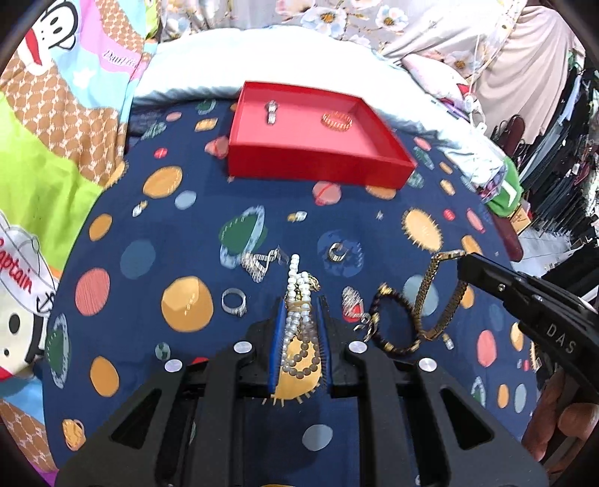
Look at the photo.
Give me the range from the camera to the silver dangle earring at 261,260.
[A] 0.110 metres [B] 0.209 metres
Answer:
[B] 0.209 metres
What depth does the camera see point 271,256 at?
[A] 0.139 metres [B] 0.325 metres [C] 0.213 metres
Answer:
[C] 0.213 metres
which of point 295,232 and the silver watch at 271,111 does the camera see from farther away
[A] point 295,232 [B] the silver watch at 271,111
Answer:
[B] the silver watch at 271,111
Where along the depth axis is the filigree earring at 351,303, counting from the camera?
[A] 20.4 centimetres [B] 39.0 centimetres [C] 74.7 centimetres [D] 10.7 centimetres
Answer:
[A] 20.4 centimetres
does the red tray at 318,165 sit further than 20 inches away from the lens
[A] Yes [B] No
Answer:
[B] No
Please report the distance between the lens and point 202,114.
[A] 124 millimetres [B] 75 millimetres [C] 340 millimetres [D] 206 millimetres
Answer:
[C] 340 millimetres
